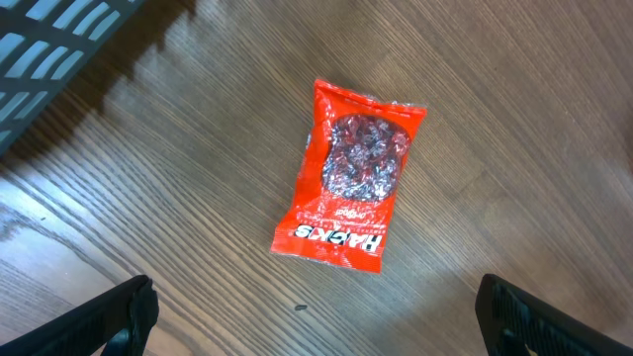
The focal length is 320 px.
Prompt: How far ahead, along the approach direction, is the red bag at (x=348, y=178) from the gripper fingers, in m?
Response: 0.182

Prompt: Looking at the gripper, is the red bag off to its left or its right?
Response: right

